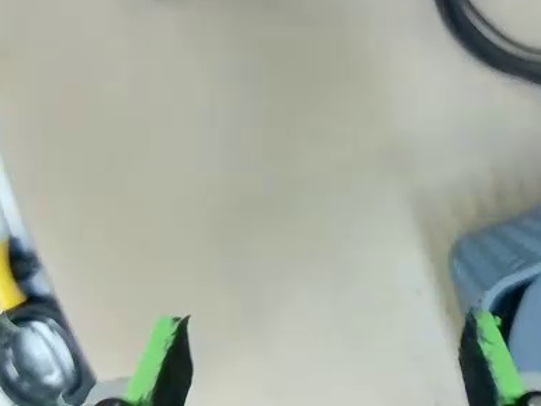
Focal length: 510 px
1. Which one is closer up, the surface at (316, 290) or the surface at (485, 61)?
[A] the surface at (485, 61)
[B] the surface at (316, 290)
A
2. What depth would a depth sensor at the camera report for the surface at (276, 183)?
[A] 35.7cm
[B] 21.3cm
A
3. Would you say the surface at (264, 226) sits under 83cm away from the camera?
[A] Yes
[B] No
A
